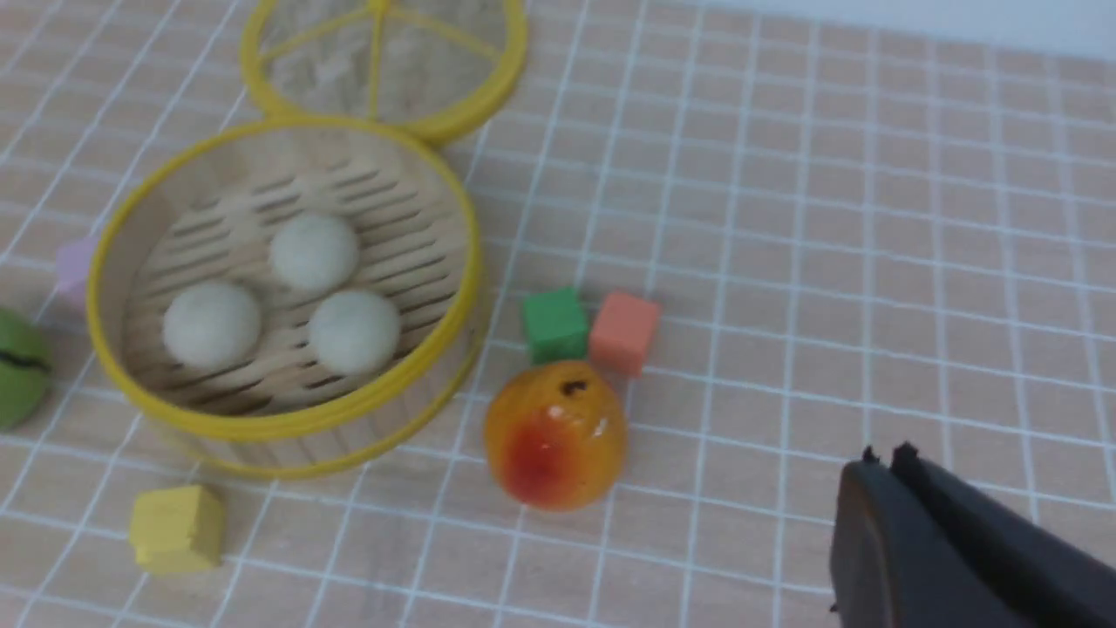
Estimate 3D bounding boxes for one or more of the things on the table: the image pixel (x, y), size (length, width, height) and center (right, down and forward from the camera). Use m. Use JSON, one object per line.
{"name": "orange pumpkin", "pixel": [555, 440], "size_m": [0.075, 0.058, 0.087], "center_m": [-0.002, 0.074, 0.426]}
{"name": "yellow block", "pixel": [179, 529], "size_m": [0.040, 0.037, 0.037], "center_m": [-0.200, 0.119, 0.428]}

